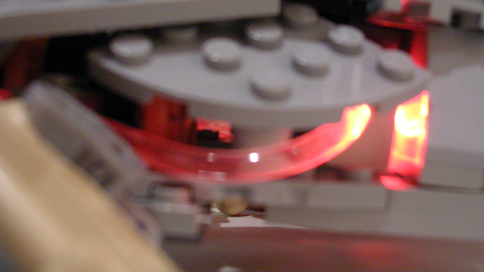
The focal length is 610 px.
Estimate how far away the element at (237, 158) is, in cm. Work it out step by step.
Edge pixels: (109, 125), (371, 110)
Physical size ≈ 3.1 cm
Apparent size = √((371 − 109)² + (125 − 110)²) = 262 px
Distance from the camera = focal length × physical size ÷ apparent size = 610 × 3.1 ÷ 262 = 7.2 cm
